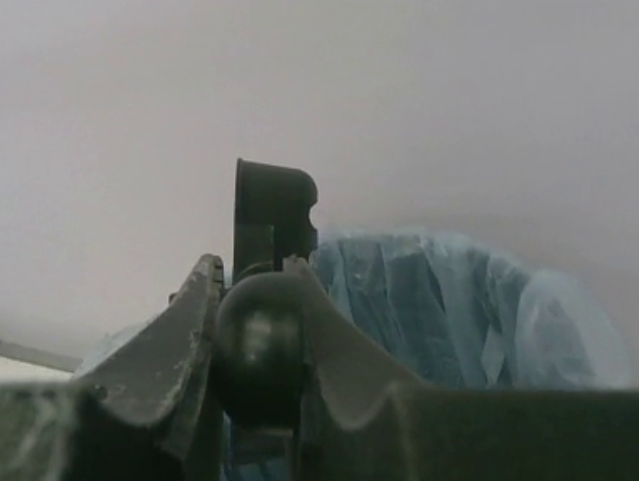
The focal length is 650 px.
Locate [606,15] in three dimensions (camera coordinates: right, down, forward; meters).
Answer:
(0.144, -0.113, 0.330)

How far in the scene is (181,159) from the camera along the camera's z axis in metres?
0.535

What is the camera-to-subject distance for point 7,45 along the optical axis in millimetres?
551

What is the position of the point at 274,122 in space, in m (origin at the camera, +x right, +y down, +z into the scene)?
(-0.033, -0.086, 0.467)

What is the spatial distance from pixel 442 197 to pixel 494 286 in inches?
5.06

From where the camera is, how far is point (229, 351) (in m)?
0.100

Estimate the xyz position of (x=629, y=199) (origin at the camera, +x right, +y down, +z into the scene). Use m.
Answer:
(0.176, -0.024, 0.384)

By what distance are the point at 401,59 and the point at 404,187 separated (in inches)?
3.68

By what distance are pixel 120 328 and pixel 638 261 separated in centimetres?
55.9

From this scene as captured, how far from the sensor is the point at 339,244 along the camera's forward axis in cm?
38.0

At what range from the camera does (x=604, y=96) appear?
35.5 centimetres

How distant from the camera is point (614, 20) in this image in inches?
12.99

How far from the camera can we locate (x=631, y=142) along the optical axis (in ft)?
1.194

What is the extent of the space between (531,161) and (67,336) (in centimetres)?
66.3

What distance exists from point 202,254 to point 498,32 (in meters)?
0.342

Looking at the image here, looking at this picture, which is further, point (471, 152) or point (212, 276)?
point (471, 152)

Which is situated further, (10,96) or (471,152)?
(10,96)

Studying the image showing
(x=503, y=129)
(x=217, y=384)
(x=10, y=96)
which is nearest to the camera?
(x=217, y=384)

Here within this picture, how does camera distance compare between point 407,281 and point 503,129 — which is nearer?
point 407,281

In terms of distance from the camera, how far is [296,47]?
1.380 feet

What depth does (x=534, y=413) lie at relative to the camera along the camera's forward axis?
0.117 ft

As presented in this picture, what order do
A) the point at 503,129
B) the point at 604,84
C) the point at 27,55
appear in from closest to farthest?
the point at 604,84 < the point at 503,129 < the point at 27,55

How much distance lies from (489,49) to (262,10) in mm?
148
